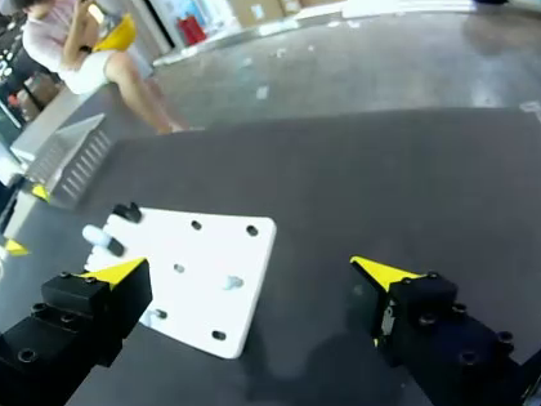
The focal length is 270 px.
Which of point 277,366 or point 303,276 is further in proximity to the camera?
point 303,276

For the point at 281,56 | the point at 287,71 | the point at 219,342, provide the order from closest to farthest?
the point at 219,342, the point at 287,71, the point at 281,56

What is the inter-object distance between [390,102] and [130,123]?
1395 mm

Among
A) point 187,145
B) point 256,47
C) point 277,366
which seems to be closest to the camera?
point 277,366

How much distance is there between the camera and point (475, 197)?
0.762 feet

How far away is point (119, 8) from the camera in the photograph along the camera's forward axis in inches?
94.06

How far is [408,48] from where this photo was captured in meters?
1.575

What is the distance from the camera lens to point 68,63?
906mm

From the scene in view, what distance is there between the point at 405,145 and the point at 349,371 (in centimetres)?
26.2

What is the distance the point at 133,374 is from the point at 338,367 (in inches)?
9.16

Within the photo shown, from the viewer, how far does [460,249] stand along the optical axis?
8.47 inches

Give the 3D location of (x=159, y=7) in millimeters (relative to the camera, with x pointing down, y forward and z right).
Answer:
(-2479, 2625, -1439)

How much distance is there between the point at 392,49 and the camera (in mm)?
1642

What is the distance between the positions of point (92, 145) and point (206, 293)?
0.470m

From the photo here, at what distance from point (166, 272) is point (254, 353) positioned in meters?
0.150

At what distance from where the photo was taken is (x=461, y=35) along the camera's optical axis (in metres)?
1.423

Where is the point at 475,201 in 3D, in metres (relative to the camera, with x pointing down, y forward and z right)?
(0.007, 0.231, 0.218)

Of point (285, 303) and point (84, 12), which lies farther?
point (84, 12)

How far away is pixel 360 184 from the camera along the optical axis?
0.300 meters

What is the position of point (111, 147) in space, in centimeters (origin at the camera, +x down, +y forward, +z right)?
(-12.6, 58.0, -39.1)

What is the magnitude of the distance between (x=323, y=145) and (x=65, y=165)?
0.514 metres

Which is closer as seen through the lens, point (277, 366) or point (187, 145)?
point (277, 366)

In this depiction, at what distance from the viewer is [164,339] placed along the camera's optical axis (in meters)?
0.269
